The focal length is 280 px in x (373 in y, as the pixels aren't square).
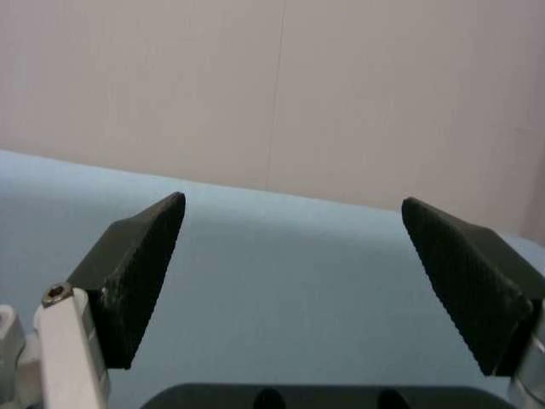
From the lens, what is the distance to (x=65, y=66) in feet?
1.815

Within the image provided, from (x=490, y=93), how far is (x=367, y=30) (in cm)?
30.2

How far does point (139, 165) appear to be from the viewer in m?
0.621

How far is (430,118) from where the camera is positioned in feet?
2.070

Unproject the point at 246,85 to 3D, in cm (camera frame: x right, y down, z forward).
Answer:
(-5.0, -19.6, 59.7)

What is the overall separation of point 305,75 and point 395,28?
0.653 ft

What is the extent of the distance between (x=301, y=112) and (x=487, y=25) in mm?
405

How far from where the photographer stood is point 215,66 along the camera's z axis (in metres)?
0.578

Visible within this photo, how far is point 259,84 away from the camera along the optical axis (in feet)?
1.969

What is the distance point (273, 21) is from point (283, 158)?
0.219 meters

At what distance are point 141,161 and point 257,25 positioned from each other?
335 millimetres

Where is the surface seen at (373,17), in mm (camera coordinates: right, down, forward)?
(215, -293, 567)

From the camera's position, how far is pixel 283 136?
25.29 inches

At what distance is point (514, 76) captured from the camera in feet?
1.940

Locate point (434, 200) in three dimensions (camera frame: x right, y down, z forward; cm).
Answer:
(41.1, -1.1, 68.2)

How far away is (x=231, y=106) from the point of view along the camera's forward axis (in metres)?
0.605

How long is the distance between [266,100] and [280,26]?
116mm

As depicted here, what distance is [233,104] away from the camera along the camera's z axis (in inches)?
23.83
